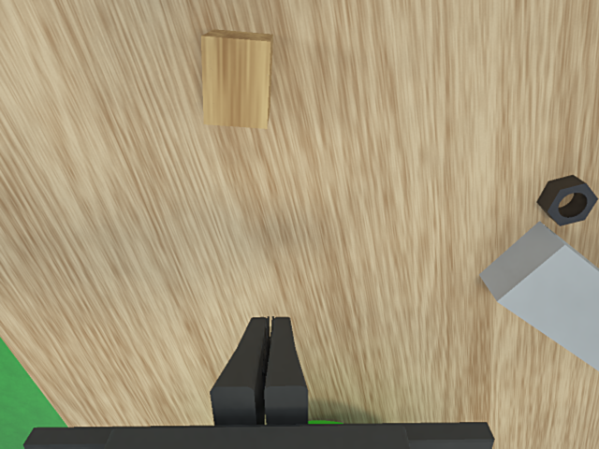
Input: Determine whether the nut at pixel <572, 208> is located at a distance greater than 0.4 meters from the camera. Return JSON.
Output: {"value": false}
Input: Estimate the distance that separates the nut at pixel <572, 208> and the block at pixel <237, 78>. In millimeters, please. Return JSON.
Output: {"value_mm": 217}
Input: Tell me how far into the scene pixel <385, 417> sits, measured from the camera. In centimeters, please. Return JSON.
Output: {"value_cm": 36.7}
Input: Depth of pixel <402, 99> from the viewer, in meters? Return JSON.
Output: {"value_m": 0.236}
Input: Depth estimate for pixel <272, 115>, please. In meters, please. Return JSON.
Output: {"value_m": 0.239}
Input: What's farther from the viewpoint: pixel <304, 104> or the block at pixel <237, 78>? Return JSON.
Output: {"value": "pixel <304, 104>"}
